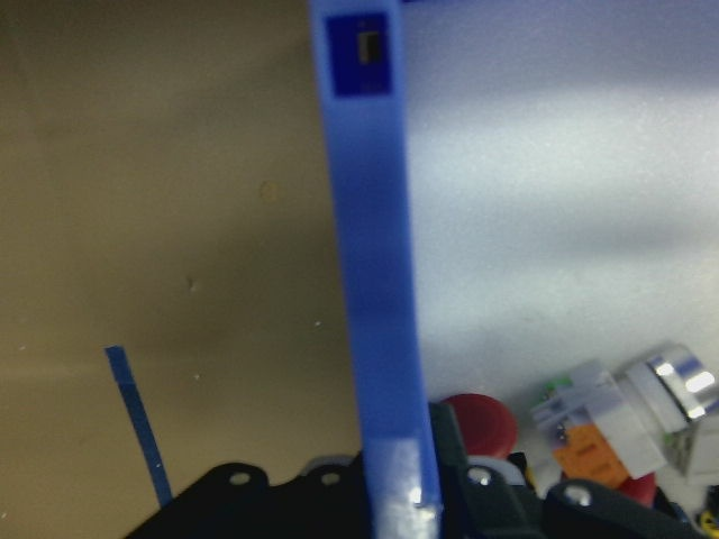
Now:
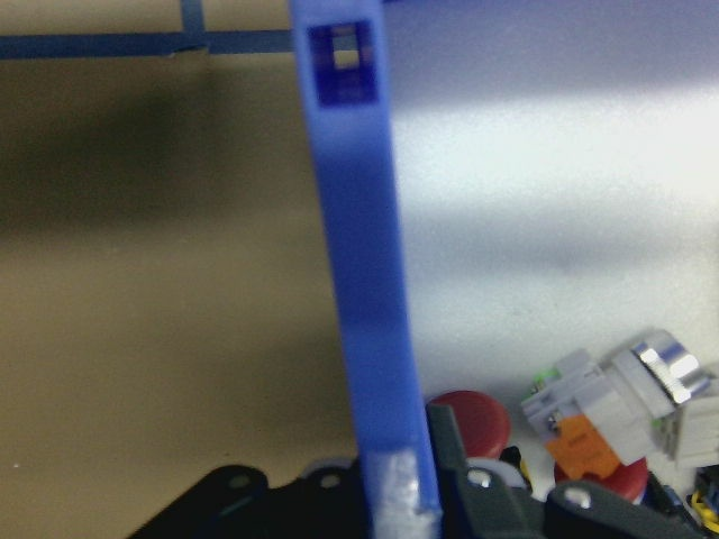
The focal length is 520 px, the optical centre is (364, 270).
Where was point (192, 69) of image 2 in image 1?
out of view
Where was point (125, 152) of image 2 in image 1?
out of view
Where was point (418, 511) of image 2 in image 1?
moved
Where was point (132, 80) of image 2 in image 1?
out of view
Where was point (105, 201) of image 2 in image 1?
out of view
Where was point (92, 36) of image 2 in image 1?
out of view
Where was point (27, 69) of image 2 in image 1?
out of view
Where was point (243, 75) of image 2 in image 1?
out of view
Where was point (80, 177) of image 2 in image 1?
out of view
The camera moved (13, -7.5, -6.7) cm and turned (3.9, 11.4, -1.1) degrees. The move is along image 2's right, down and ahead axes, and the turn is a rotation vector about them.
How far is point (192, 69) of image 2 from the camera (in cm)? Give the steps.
Match in image 1: out of view, so can't triangulate
Estimated depth ≈ 24.7 cm
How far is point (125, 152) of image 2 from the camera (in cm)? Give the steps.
Match in image 1: out of view, so can't triangulate
Estimated depth ≈ 25.5 cm
